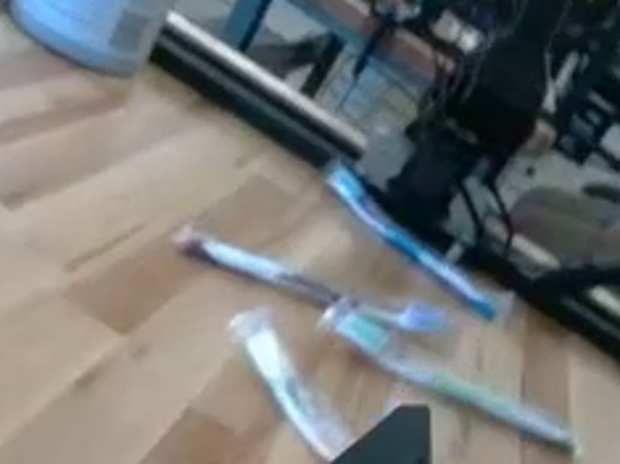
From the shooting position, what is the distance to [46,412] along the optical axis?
0.366 metres

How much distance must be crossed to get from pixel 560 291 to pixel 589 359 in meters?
0.079

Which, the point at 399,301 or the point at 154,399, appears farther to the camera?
the point at 399,301

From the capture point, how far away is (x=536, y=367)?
63.8cm

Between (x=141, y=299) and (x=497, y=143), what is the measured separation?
40.4 cm

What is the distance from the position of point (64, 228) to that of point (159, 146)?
0.545ft

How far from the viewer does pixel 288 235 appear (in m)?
0.620

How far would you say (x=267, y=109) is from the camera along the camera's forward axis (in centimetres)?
78.6

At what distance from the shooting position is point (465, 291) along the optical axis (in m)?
0.682

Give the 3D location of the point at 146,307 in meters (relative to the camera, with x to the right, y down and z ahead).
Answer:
(-0.083, 0.040, 0.465)

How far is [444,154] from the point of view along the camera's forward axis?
0.762 m

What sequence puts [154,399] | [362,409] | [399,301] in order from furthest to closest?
[399,301] > [362,409] > [154,399]

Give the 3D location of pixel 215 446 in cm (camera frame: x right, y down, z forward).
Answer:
(-4.2, 9.8, 39.2)

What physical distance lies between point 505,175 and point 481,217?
0.150 ft

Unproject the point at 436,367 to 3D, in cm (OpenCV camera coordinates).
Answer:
(8.4, 8.9, 55.2)

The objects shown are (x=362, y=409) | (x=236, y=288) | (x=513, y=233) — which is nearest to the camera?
(x=362, y=409)

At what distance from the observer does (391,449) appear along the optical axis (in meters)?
0.088

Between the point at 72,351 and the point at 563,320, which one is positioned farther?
the point at 563,320

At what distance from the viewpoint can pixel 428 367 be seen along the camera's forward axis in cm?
54.6

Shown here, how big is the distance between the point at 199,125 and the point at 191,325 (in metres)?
0.290

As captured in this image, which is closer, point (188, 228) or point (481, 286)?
point (188, 228)

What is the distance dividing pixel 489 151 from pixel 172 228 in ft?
1.102

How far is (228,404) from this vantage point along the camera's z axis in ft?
1.391
